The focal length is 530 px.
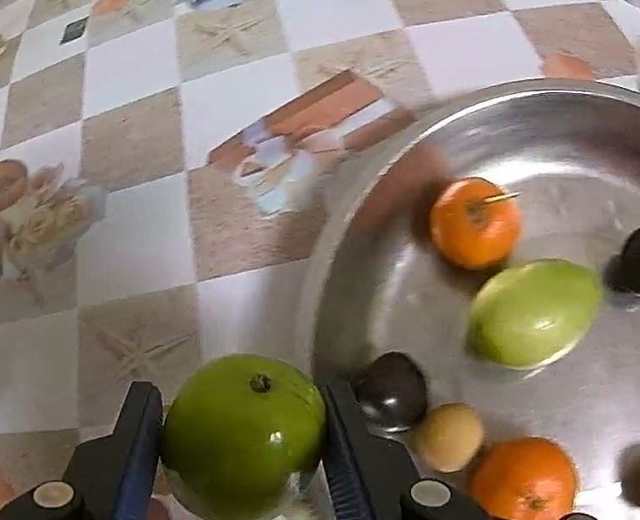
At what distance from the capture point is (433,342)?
0.212 meters

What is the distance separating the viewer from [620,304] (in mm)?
203

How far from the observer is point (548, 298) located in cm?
17.8

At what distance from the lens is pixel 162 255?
0.248 metres

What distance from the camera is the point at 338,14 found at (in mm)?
286

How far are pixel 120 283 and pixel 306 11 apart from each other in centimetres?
19.2

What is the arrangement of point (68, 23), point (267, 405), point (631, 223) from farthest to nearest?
1. point (68, 23)
2. point (631, 223)
3. point (267, 405)

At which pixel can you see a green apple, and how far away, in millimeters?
(243, 449), 93 millimeters

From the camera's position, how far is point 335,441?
9.8cm

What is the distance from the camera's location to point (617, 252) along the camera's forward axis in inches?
8.29

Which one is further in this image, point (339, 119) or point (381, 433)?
point (339, 119)

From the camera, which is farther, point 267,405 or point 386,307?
point 386,307

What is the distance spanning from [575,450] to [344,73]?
213 millimetres

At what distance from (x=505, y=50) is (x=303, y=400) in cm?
23.7

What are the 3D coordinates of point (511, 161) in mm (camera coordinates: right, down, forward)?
(89, -44, 228)

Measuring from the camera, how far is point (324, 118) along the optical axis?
260 mm

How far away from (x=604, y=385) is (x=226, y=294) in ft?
0.566

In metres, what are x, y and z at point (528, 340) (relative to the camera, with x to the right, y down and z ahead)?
(0.075, 0.028, 0.176)
